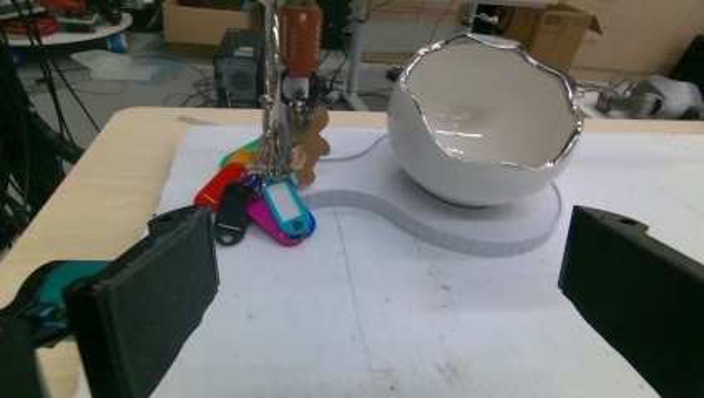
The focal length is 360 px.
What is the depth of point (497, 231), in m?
0.259
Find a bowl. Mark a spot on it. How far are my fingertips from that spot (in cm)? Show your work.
Where the fingertips would meet: at (382, 222), depth: about 11.4 cm
Bowl: at (485, 120), depth: about 30.9 cm
Forward = object depth - fingertip depth = 30.9 - 11.4 = 19.5 cm
Right of the fingertips: about 10.5 cm
Down from the fingertips: about -7.5 cm
Total distance = sqrt(forward^2 + right^2 + down^2) = sqrt(19.5^2 + 10.5^2 + (-7.5)^2) = 23.4 cm
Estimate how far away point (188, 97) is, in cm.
183.0
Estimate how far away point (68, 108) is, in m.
1.607
